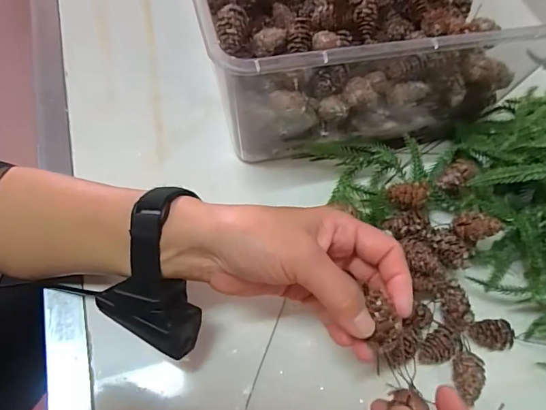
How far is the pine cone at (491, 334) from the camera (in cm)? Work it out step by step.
Edge pixels: (467, 334), (514, 334)
Physical size ≈ 3.7 cm
Size in the image = 514 − 467 = 47 px
Focal length ≈ 420 px
Distance from the camera = focal length × physical size ÷ size in the image = 420 × 3.7 ÷ 47 = 33.1 cm
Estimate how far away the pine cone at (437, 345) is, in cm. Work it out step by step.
Edge pixels: (419, 346), (462, 346)
Physical size ≈ 3.3 cm
Size in the image = 462 − 419 = 43 px
Distance from the camera = focal length × physical size ÷ size in the image = 420 × 3.3 ÷ 43 = 32.2 cm
